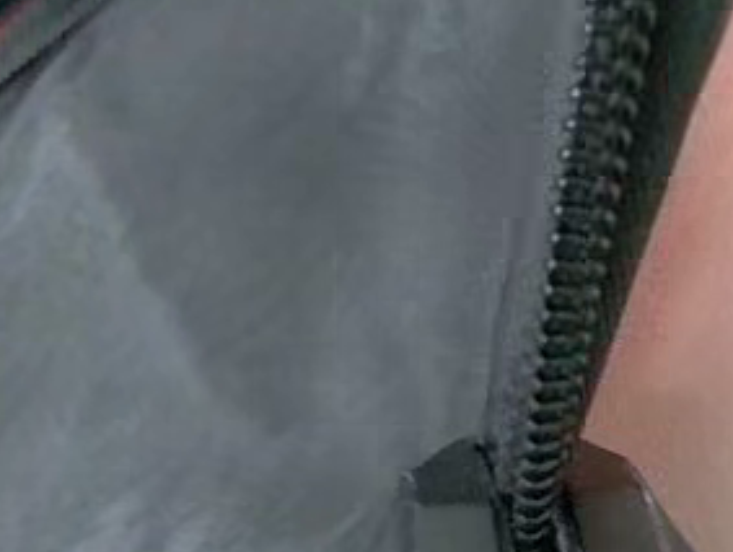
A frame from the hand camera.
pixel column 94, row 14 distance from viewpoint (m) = 0.184
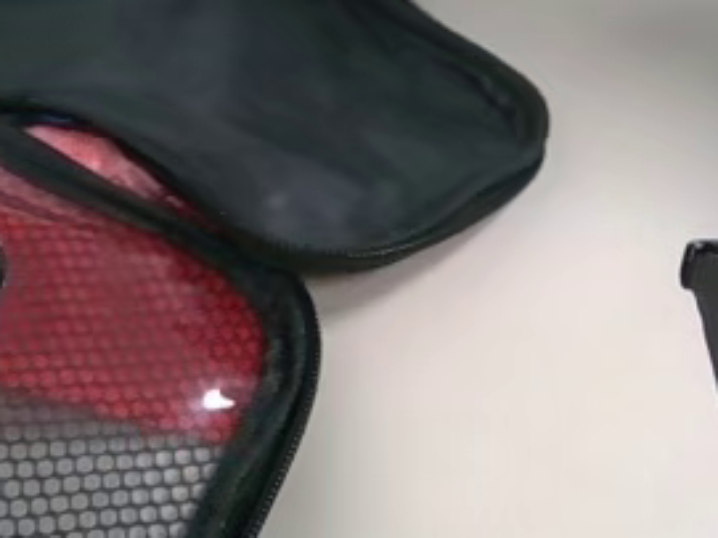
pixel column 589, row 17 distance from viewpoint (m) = 0.338
